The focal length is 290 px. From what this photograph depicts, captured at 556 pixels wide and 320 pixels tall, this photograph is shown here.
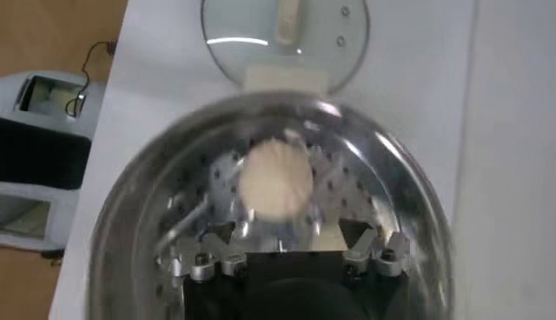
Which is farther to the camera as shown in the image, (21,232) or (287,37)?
(21,232)

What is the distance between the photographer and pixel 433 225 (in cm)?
25.5

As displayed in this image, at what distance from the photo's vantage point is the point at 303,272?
0.148 meters

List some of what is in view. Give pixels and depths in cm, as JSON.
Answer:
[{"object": "baozi", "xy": [275, 179], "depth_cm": 29.1}]

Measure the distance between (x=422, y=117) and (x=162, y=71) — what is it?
44.6 cm

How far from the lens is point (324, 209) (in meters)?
0.305

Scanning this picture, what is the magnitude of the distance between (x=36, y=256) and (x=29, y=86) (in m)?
0.609

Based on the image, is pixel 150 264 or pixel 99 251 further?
pixel 150 264

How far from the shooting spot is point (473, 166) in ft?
1.626

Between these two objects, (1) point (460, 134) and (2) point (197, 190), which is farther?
(1) point (460, 134)

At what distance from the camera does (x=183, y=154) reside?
0.282 meters

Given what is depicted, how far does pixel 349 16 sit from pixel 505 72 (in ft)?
1.012

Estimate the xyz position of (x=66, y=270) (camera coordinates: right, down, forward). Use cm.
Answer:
(-31.3, 15.3, 41.5)

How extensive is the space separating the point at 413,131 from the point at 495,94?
0.181m

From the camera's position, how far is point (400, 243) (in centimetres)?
16.9

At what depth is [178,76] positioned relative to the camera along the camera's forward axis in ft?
1.510

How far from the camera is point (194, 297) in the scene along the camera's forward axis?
134 mm

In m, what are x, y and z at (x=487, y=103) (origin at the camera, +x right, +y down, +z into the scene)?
(0.377, -0.111, 0.514)
